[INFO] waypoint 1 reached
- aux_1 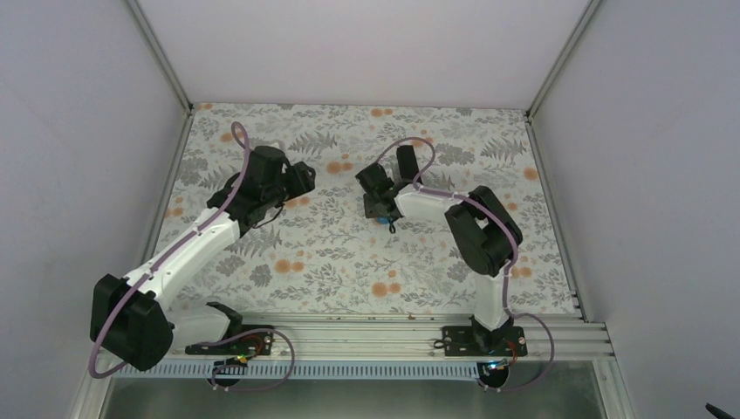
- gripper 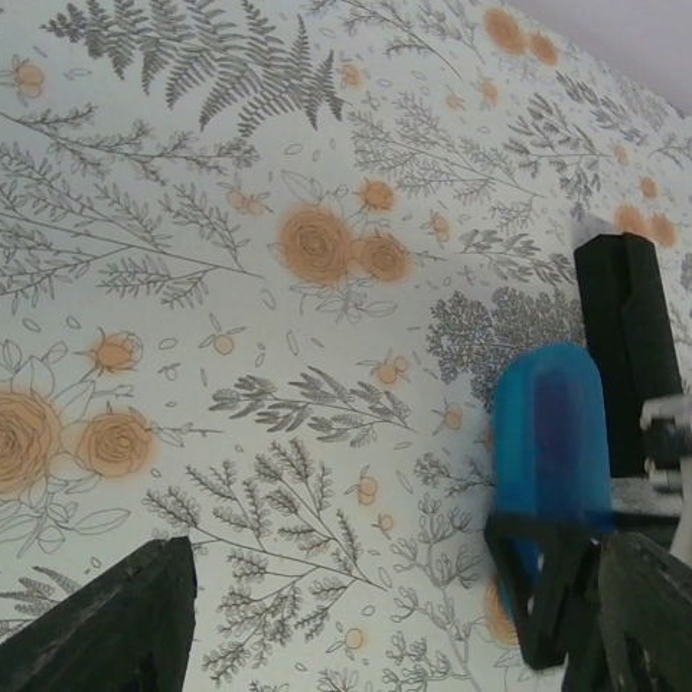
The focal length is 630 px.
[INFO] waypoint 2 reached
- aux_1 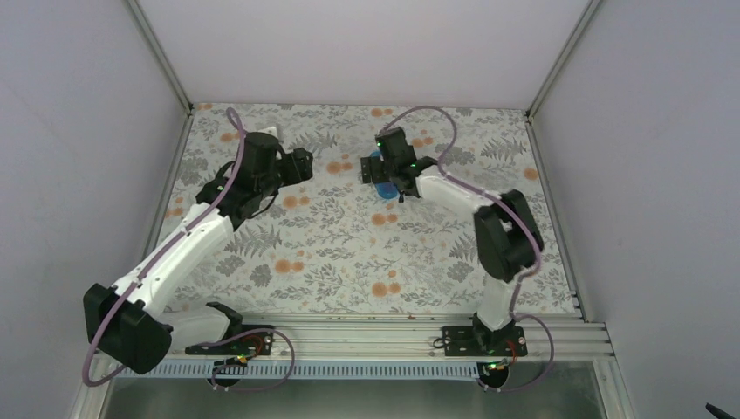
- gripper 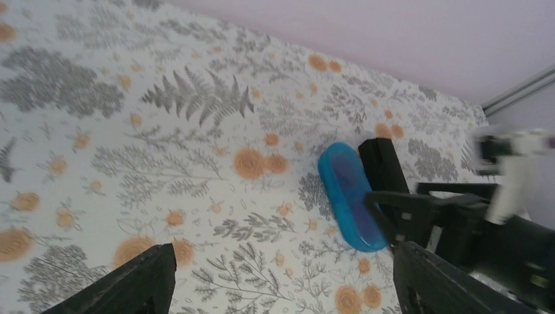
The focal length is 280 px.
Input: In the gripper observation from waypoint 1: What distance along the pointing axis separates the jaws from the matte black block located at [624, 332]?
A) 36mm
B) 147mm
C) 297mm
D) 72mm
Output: C
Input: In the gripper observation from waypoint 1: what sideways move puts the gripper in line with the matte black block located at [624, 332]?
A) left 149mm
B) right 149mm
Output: B
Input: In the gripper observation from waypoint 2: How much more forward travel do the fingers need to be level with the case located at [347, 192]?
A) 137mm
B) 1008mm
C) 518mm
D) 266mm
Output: D
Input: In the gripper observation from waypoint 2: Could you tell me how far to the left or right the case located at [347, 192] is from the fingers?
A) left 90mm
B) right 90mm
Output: B
